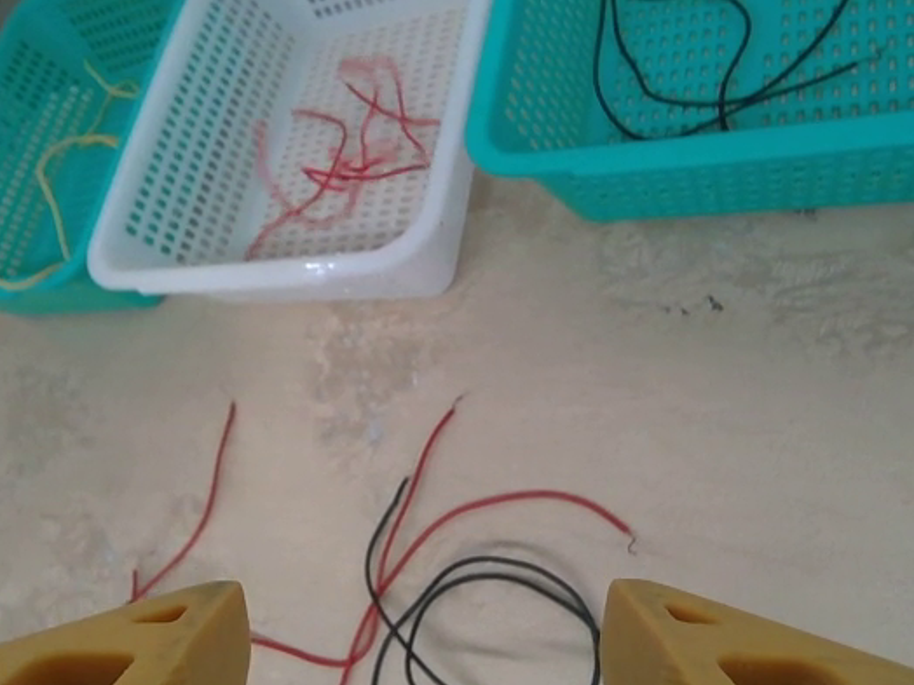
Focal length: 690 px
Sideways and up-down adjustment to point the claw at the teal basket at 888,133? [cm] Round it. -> 18 centimetres to the right, 3 centimetres up
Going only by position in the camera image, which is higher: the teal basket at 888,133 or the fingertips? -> The teal basket at 888,133
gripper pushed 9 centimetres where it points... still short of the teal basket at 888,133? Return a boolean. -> True
